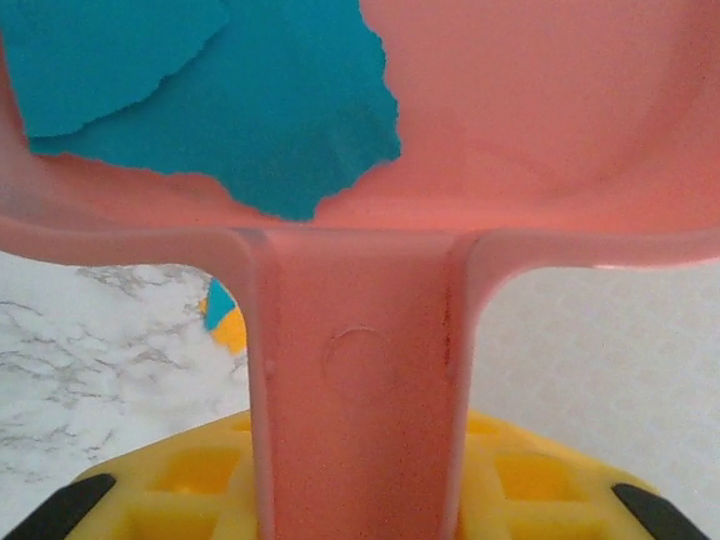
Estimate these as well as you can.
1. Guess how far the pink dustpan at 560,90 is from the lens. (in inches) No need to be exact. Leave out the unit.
3
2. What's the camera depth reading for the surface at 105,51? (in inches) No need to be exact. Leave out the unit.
3
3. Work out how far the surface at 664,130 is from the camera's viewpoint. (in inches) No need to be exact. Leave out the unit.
3
